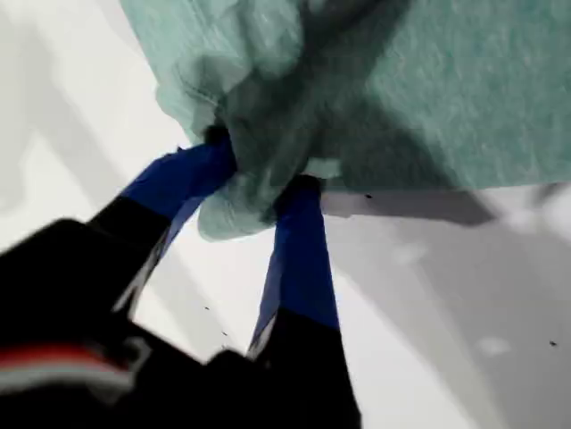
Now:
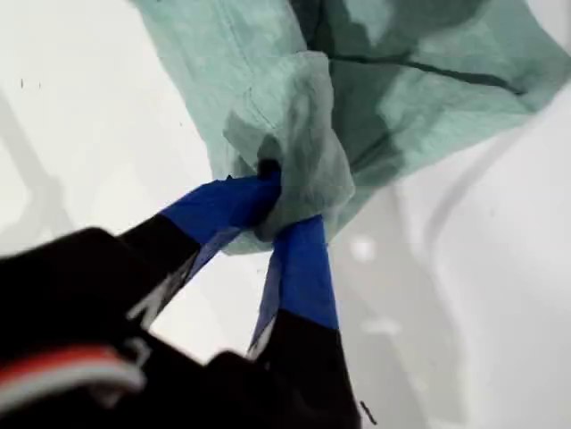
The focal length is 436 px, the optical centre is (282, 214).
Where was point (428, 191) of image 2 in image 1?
out of view
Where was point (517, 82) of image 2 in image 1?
out of view
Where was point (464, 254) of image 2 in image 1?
out of view
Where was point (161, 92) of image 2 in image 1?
out of view
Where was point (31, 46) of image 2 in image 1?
out of view
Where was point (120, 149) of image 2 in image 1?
out of view
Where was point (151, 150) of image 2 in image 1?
out of view
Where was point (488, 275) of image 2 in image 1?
out of view
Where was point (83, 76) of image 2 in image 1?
out of view
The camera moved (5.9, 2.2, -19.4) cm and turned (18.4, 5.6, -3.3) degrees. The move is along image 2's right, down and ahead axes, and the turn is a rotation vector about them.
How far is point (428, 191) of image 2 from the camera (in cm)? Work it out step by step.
In image 1: out of view, so can't triangulate
Estimated depth ≈ 23.7 cm
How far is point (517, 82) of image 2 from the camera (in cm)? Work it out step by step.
In image 1: out of view, so can't triangulate
Estimated depth ≈ 19.6 cm
